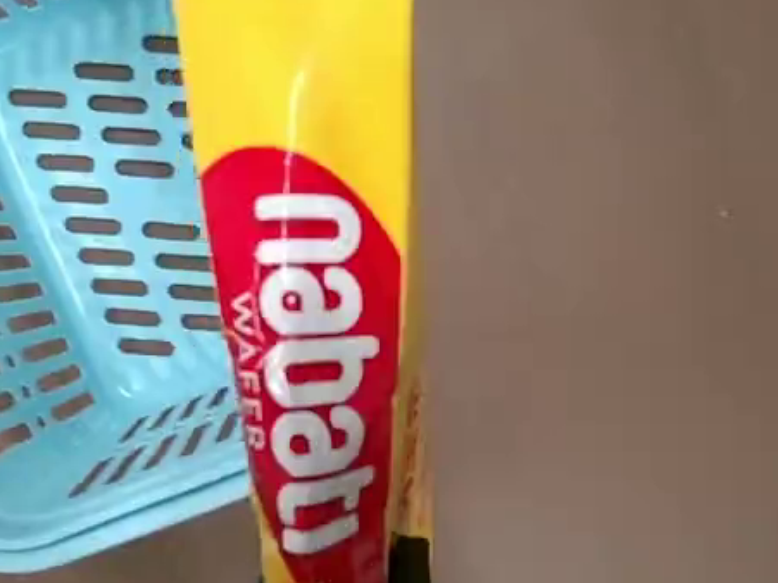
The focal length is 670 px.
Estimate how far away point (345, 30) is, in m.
0.08
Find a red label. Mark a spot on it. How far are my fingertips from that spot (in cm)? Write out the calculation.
Where the fingertips would meet: at (354, 571), depth ≈ 15.6 cm
Red label: at (307, 268), depth ≈ 8.4 cm
Ahead = object depth - fingertip depth = 8.4 - 15.6 = -7.2 cm
Right of the fingertips ≈ -0.2 cm
Down from the fingertips ≈ -6.2 cm
Distance = √(ahead² + right² + down²) = √((-7.2)² + (-0.2)² + (-6.2)²) = 9.5 cm
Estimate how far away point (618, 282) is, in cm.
46.6
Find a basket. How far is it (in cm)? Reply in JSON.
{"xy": [35, 401], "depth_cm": 37.9}
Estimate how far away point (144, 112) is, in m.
0.43
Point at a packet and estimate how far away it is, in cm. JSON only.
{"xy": [295, 59], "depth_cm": 7.7}
